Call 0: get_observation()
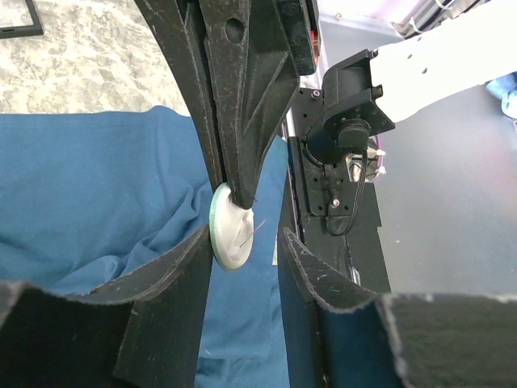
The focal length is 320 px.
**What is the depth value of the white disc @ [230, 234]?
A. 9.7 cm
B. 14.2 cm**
B

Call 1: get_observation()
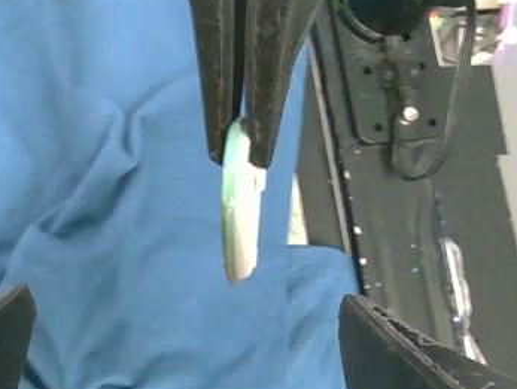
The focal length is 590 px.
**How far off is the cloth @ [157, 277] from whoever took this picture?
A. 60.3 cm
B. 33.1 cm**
B

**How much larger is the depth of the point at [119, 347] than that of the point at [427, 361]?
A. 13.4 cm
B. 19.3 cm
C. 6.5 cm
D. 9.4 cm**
B

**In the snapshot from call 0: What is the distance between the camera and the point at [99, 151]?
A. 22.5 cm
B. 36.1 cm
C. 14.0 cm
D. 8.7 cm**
B

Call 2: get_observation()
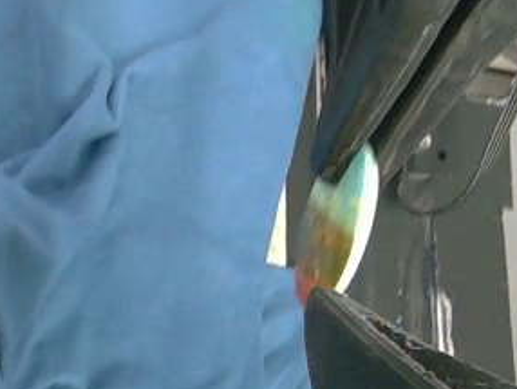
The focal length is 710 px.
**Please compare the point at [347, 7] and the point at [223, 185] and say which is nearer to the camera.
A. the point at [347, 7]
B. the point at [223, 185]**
A

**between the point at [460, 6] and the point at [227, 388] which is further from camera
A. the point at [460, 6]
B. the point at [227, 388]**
B

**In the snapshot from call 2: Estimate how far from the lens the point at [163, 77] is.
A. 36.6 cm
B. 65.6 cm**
A

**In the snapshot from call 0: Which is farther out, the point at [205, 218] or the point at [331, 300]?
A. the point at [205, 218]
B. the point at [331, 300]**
A

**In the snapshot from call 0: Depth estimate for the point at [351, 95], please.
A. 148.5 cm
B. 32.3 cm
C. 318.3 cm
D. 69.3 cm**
B

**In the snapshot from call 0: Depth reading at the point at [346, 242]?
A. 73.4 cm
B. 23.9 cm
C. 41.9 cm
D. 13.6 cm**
C

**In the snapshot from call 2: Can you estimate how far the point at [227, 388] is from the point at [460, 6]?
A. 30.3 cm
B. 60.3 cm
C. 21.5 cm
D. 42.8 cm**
C

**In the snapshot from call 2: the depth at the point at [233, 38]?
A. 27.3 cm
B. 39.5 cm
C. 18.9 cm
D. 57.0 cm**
B

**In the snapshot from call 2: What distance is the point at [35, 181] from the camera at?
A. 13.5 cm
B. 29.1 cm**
B

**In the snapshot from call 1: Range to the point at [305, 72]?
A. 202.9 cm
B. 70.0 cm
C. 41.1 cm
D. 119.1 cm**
C

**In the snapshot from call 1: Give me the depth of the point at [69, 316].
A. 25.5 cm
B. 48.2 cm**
A

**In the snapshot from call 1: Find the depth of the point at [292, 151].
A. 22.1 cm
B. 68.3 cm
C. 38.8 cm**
C

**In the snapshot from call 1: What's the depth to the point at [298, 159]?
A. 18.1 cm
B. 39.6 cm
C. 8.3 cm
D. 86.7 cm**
B

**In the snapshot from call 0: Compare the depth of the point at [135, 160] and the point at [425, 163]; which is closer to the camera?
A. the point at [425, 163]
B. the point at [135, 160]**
B

